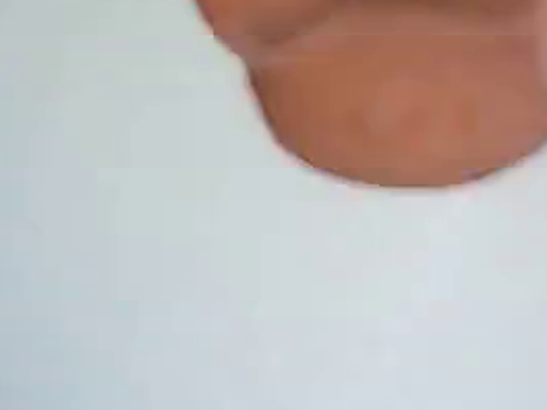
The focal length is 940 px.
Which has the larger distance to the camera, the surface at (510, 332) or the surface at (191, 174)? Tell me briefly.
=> My answer is the surface at (510, 332).
